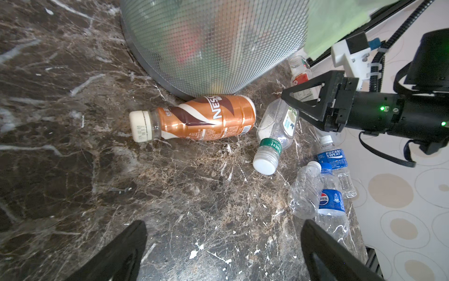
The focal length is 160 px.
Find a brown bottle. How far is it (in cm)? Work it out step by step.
Location: (209, 118)
Opposite edges: (130, 126), (255, 113)
Size in the image = √((255 − 130)² + (126 − 113)²) = 126 px
True size ≈ 15.9 cm
Depth = focal length × true size / size in the image = 160 × 15.9 / 126 = 20.2 cm
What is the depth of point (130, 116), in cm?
16.3
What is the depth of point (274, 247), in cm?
27.2
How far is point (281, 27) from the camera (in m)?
0.14
